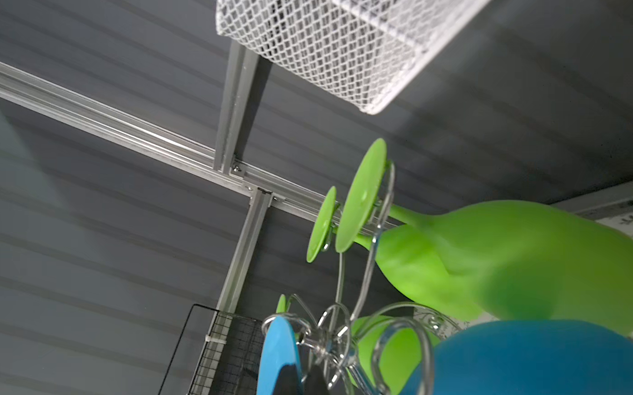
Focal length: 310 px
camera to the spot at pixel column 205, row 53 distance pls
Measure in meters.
0.375 m

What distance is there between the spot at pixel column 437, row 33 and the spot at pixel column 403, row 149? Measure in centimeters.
31.2 cm

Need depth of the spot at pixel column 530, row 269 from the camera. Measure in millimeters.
185 mm

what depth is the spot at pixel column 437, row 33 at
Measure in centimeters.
14.3 cm

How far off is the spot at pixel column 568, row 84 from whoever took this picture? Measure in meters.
0.303 m

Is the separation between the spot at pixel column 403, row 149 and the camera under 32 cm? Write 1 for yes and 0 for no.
0

